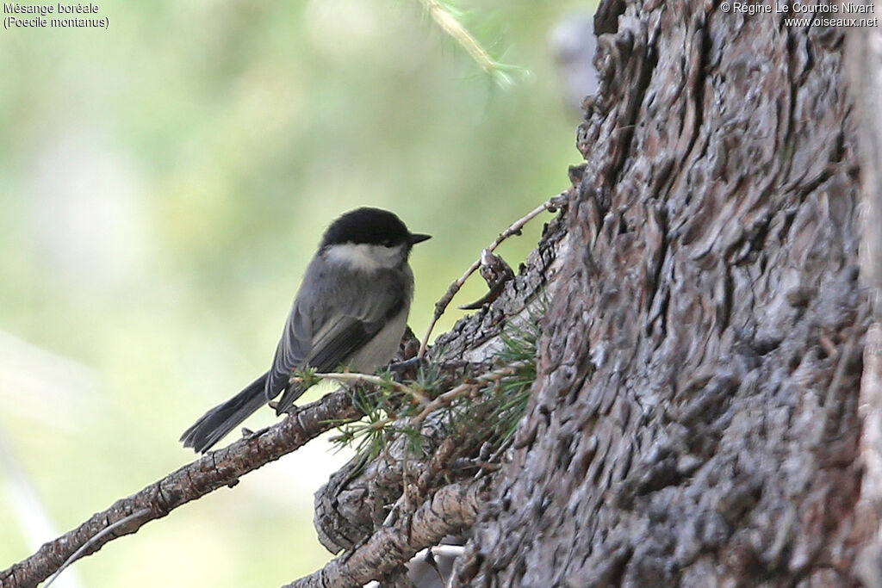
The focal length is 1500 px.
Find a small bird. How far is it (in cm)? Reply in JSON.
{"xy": [332, 317], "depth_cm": 55.9}
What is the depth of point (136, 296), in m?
0.720
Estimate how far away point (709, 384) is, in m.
0.300
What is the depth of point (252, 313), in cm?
68.6
